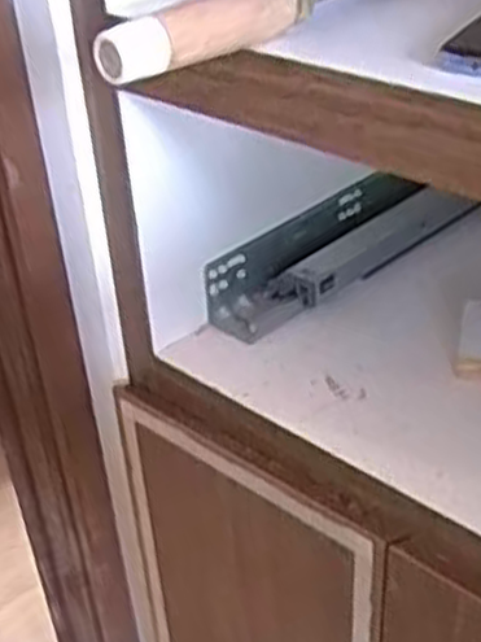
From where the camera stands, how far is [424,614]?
1.668 ft

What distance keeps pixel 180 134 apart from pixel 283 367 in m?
0.158

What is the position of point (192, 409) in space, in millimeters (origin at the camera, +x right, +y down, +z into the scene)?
(-31, 57, 609)

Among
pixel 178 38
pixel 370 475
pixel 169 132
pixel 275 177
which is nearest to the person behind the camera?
pixel 178 38

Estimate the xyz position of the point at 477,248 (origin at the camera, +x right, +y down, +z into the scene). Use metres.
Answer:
(0.167, -0.049, 0.692)

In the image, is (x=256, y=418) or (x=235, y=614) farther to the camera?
(x=235, y=614)

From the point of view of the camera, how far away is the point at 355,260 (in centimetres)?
68.5

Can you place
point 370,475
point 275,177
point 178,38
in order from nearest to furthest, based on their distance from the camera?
1. point 178,38
2. point 370,475
3. point 275,177

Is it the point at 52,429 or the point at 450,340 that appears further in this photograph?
the point at 52,429

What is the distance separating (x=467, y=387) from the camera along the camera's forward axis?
578 millimetres

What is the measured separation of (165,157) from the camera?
608 mm

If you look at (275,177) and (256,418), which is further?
(275,177)

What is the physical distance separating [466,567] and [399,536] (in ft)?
0.136

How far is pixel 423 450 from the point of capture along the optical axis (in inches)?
21.10

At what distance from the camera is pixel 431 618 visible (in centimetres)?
50.5

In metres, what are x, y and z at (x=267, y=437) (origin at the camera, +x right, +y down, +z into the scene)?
(0.017, 0.071, 0.574)

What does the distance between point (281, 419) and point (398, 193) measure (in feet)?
0.801

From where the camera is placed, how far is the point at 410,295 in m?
0.670

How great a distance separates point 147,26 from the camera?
40.7cm

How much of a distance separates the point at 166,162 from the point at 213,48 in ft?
0.623

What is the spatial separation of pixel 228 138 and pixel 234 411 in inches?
6.88

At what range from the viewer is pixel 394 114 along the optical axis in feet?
1.340

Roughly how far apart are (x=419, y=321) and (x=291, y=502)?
0.163 meters
